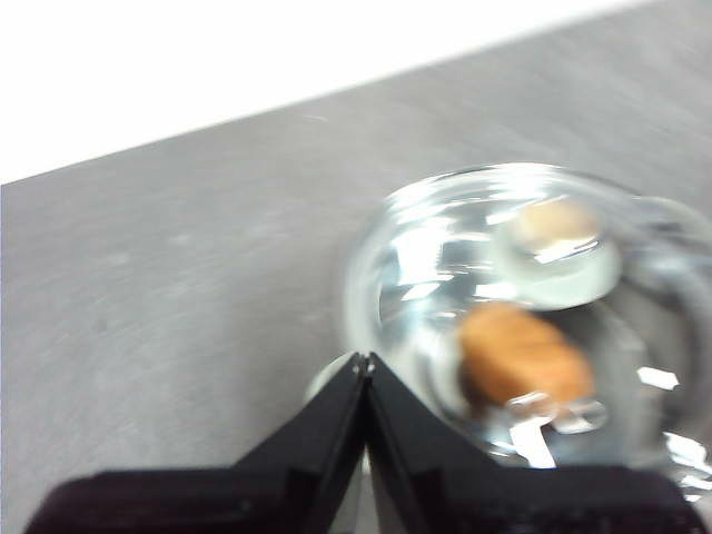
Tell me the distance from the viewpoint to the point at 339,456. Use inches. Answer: 3.5 in
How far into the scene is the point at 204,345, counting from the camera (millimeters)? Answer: 470 mm
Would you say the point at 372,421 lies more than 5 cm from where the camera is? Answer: yes
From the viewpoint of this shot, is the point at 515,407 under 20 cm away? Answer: no
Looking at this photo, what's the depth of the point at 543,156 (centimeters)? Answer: 60.9 cm
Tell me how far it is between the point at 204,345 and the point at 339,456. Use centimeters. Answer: 40.9 cm
